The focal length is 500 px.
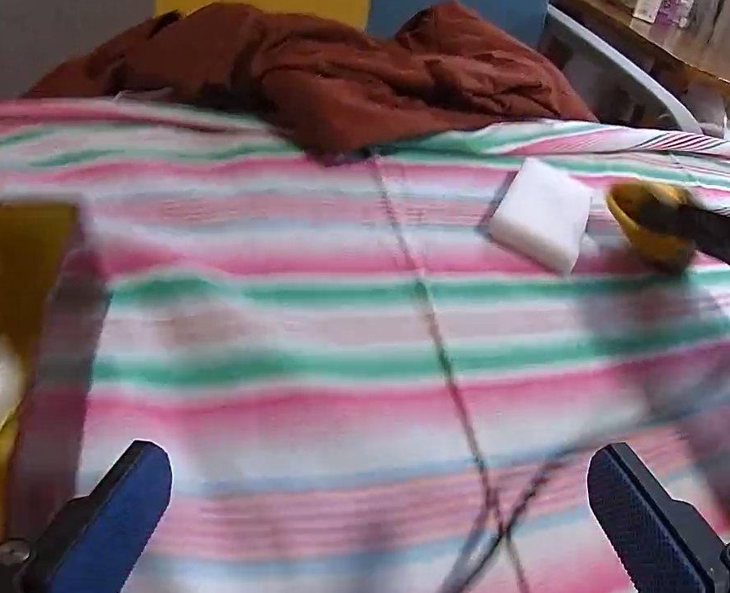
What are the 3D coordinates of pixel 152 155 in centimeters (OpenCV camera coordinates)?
(-14.5, -9.6, 31.0)

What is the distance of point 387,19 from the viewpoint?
2.670ft

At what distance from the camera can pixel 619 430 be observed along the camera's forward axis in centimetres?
21.4

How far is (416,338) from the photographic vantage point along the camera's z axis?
235 millimetres

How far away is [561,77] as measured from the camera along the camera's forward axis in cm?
61.7

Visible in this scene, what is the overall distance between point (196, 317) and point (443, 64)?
11.71 inches

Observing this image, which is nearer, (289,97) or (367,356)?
(367,356)

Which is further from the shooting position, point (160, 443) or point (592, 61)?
point (592, 61)

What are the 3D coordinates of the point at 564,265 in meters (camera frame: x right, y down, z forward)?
(0.120, -0.019, 0.284)

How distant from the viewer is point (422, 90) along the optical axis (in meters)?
0.37

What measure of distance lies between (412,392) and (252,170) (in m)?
0.18

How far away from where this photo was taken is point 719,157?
48.3 centimetres

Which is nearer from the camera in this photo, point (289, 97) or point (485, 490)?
point (485, 490)

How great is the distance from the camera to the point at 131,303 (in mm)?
224

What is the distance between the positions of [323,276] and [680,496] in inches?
8.29

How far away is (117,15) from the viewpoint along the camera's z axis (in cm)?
70.3

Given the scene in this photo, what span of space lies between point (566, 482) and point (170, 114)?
350mm

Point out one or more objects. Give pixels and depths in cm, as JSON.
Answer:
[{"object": "yellow box", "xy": [47, 250], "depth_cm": 20.5}, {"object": "striped tablecloth", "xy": [300, 347], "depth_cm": 21.7}, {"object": "white sponge block", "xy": [545, 225], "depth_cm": 29.2}]
